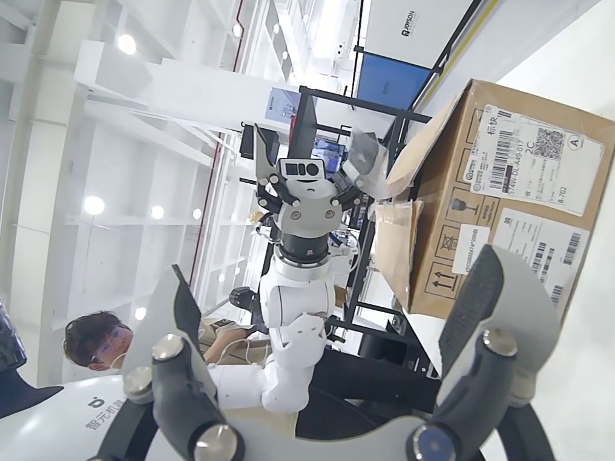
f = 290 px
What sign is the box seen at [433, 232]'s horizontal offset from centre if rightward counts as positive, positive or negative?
positive
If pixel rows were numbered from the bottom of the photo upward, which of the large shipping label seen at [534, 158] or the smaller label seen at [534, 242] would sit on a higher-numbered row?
the large shipping label
